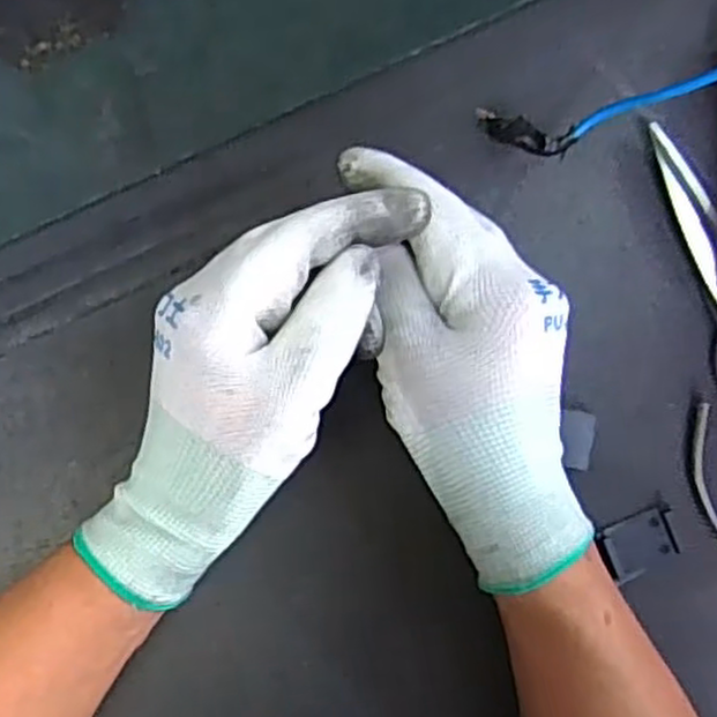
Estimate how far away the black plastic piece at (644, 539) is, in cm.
37.2
